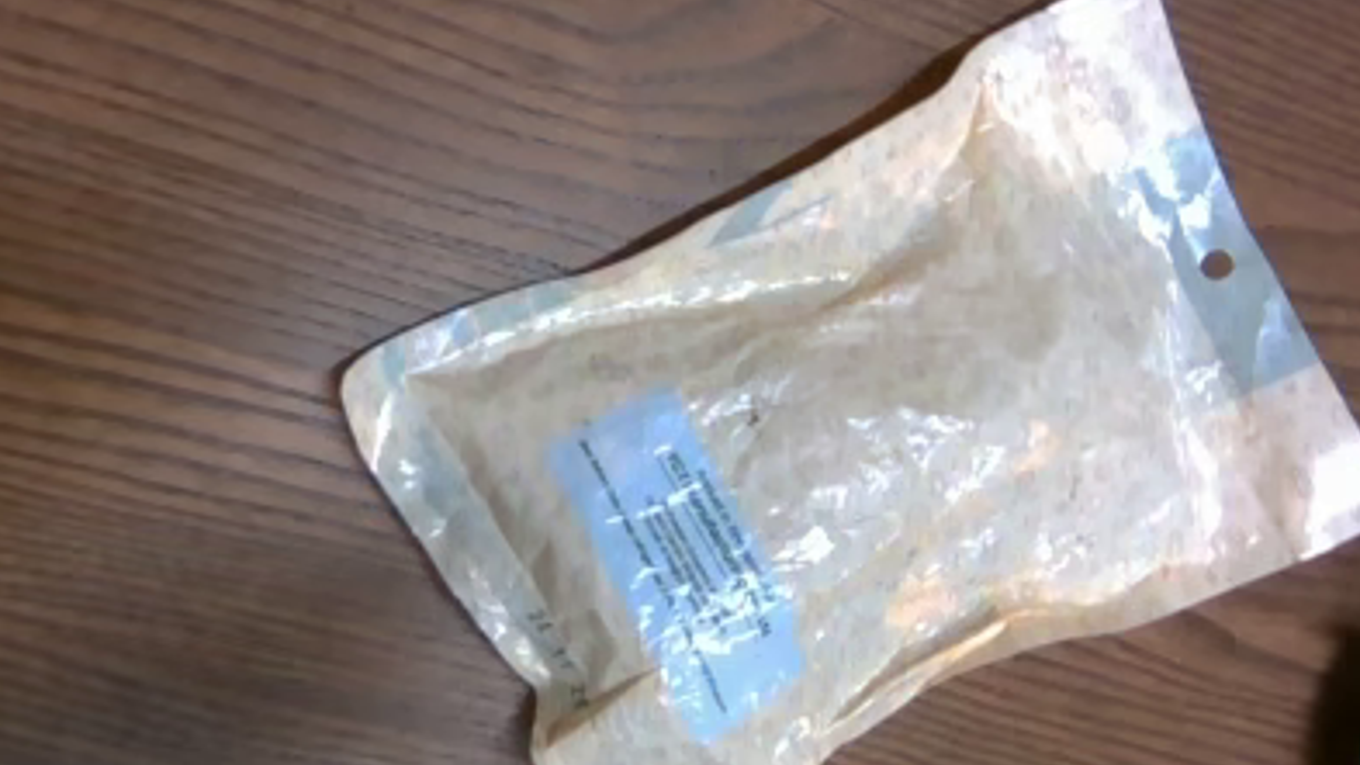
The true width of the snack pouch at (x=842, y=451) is 130 millimeters.
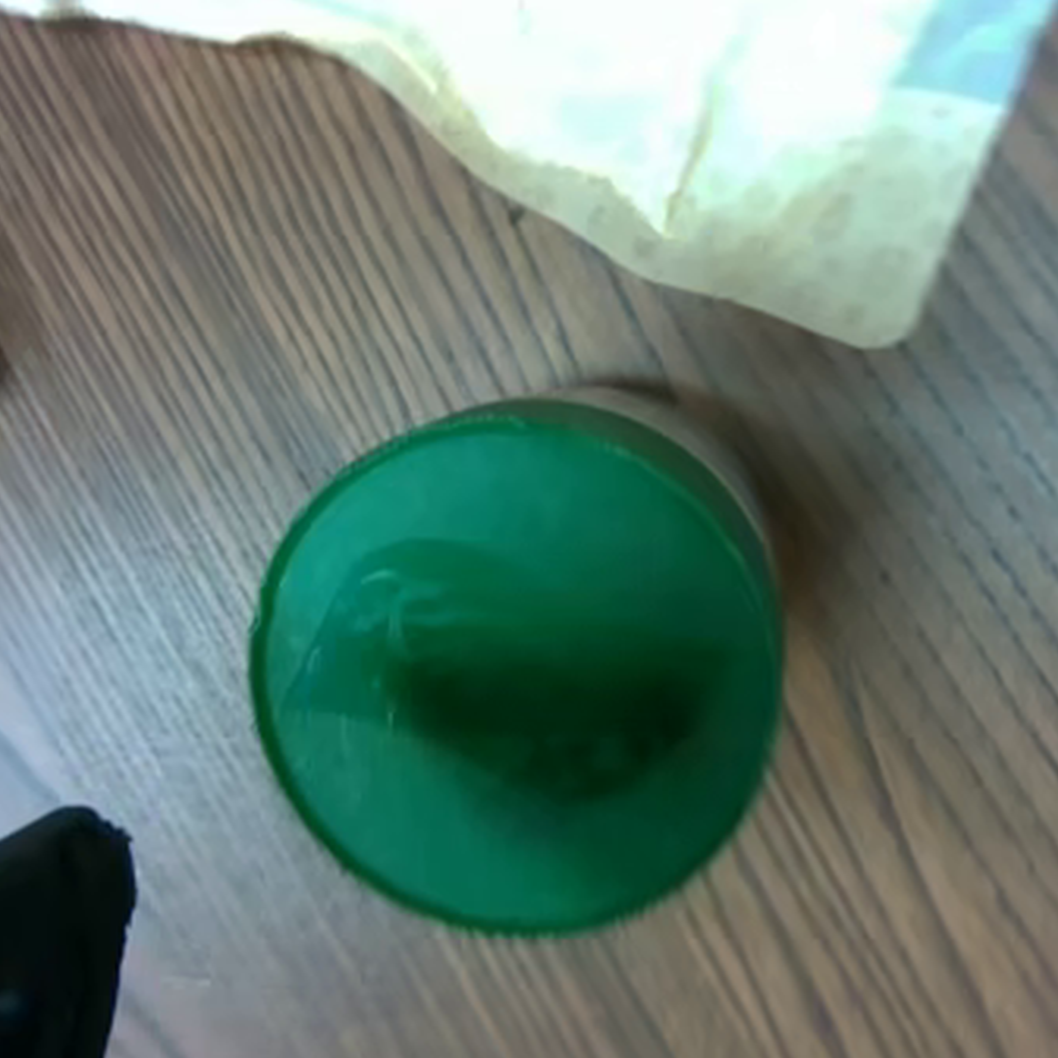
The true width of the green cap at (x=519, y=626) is 65 millimeters.
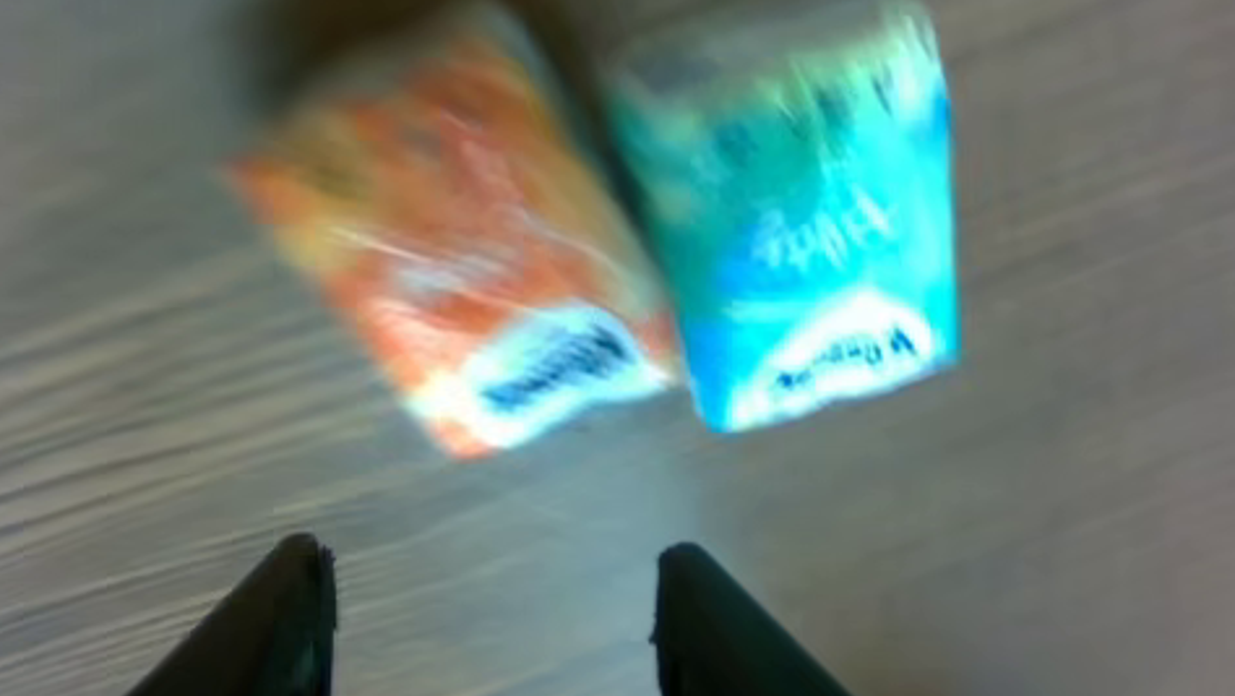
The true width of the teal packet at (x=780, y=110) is 51 millimeters.
